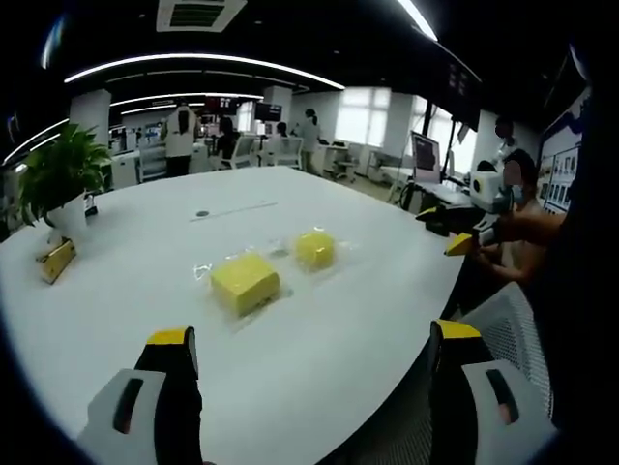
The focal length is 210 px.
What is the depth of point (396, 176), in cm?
206.3
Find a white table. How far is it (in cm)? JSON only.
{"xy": [145, 242], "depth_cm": 36.4}
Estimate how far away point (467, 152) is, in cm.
310.7
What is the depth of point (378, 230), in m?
0.585
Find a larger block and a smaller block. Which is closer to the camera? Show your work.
Larger block: at (245, 281), depth ≈ 27.2 cm
Smaller block: at (314, 249), depth ≈ 38.5 cm
Compare the depths: 27.2 < 38.5
Answer: larger block
